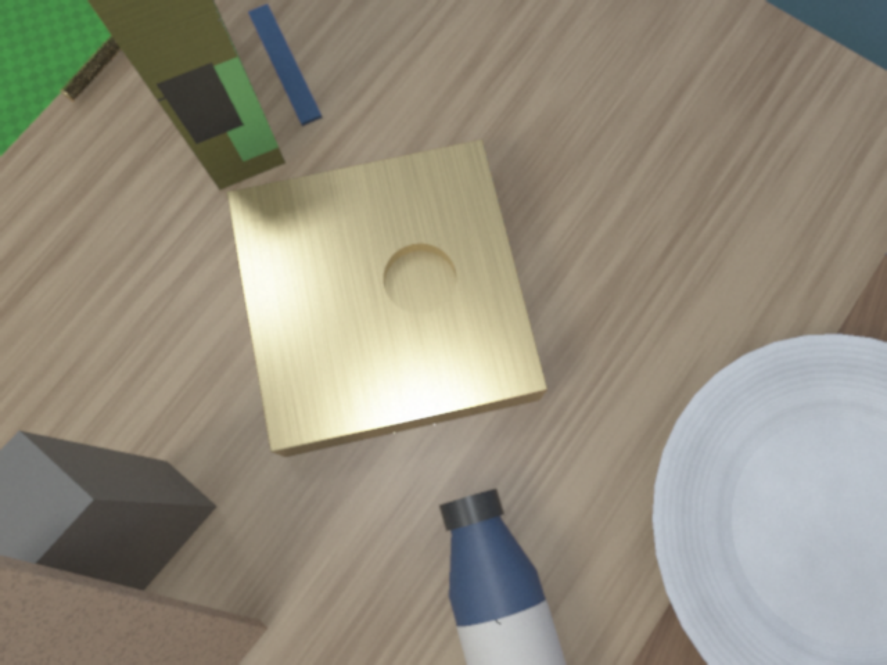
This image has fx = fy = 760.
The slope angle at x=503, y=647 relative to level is 10 degrees.
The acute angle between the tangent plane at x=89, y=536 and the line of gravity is 0 degrees.
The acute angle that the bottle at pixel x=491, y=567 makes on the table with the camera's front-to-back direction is 15 degrees.
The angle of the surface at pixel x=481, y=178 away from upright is 90 degrees.
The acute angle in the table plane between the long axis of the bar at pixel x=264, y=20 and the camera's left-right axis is 65 degrees.
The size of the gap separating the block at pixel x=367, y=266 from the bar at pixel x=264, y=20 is 0.049 meters.
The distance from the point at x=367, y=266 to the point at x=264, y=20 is 0.185 meters.
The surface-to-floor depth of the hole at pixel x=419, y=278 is 0.012 meters.
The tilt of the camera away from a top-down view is 14 degrees.
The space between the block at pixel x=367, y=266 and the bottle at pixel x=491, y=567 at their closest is 0.040 meters.
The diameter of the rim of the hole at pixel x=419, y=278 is 0.038 meters.
